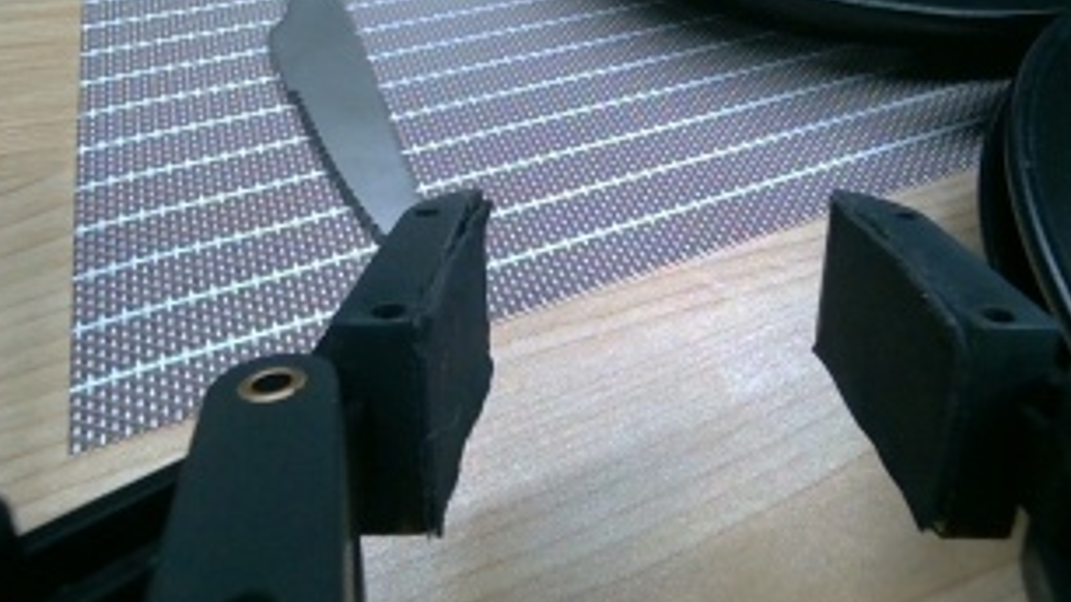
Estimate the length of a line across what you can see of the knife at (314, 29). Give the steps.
True size: about 2.1 cm
Endpoints: (272, 46), (347, 17)
Apparent size = sqrt((347 - 272)^2 + (46 - 17)^2) = 80 px
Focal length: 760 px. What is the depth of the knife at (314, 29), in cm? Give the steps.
Depth = focal length * true size / apparent size = 760 * 2.1 / 80 = 19.9 cm
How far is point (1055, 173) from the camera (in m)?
0.130
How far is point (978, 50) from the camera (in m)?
0.205
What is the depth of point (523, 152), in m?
0.173
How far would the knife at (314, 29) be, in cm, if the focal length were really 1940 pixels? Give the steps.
Depth = focal length * true size / apparent size = 1940 * 2.1 / 80 = 50.9 cm
